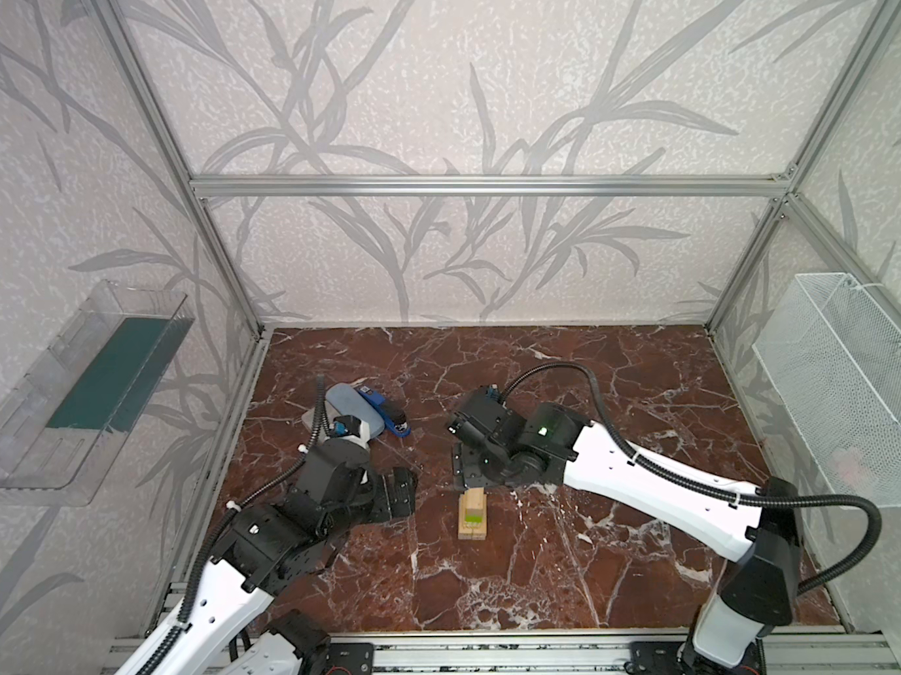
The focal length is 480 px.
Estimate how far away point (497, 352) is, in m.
1.192
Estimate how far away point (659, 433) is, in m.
1.042
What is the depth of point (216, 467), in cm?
101.1
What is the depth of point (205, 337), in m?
1.069
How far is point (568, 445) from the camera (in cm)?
50.5
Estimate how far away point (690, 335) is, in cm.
123.0
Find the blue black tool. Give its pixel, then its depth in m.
(394, 418), 1.012 m
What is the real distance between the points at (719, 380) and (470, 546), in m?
0.711
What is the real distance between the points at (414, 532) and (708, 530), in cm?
56.9
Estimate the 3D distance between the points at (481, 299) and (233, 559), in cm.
88.2
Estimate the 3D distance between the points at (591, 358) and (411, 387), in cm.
44.4
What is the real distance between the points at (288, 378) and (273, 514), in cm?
68.2
